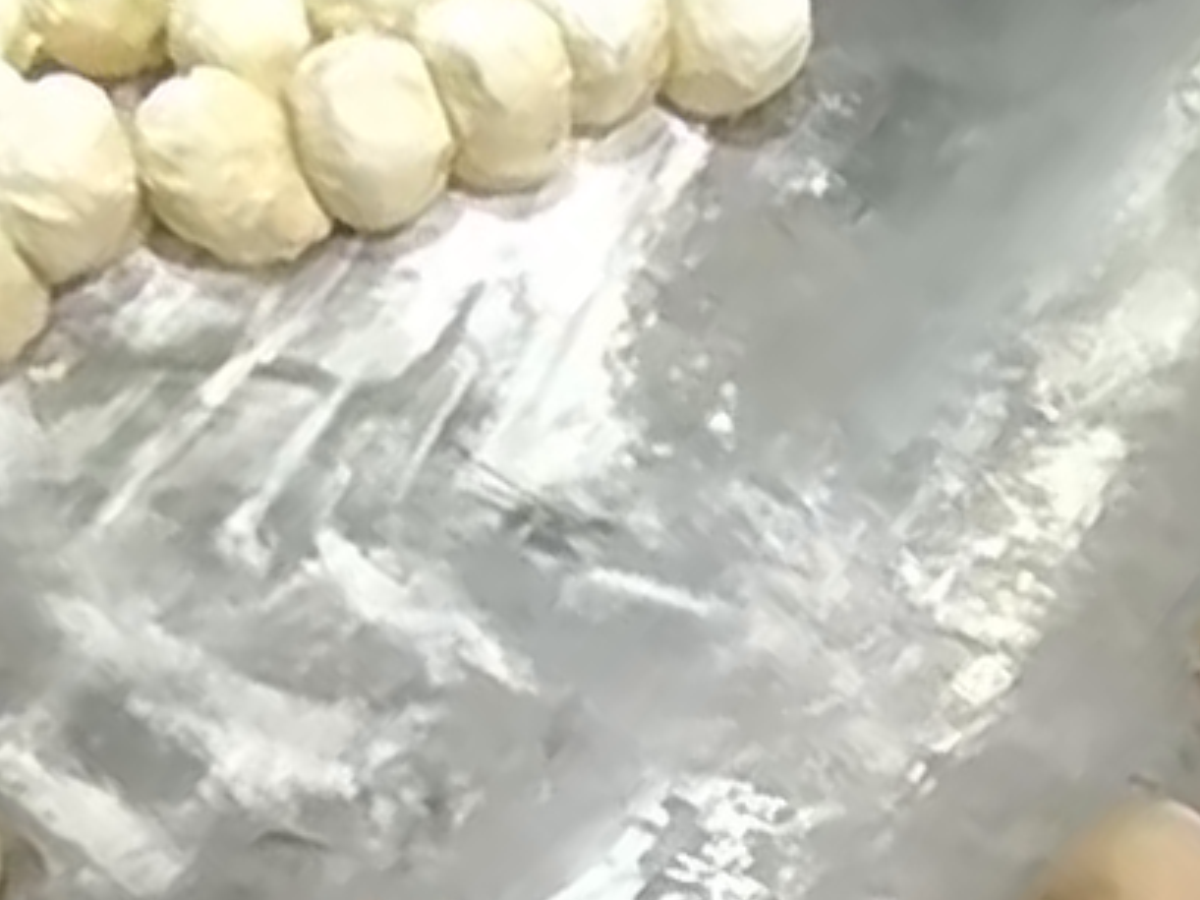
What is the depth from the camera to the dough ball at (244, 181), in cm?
61.1
